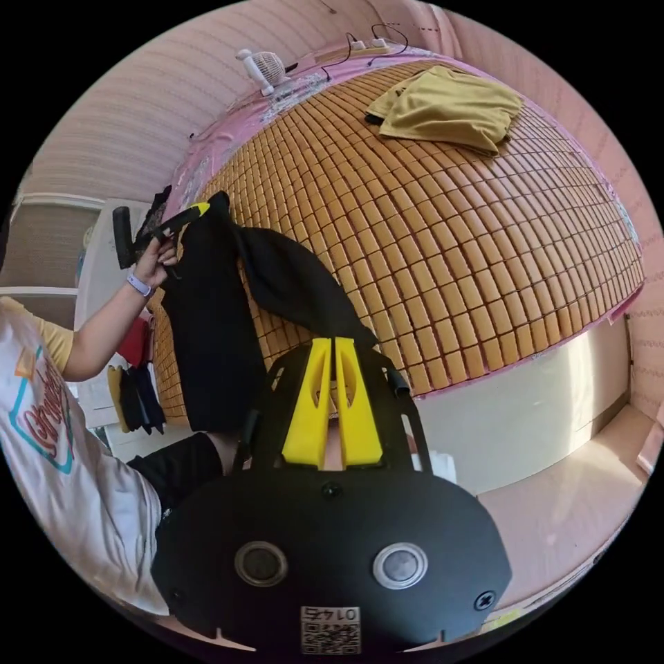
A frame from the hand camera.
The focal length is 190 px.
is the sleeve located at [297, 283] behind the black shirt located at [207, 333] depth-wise No
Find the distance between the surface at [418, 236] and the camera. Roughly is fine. 9 in
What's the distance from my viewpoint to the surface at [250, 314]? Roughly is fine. 14 in
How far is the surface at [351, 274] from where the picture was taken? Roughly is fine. 10 in
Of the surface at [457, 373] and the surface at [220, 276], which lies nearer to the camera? The surface at [457, 373]
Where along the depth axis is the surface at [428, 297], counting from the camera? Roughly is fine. 9 in
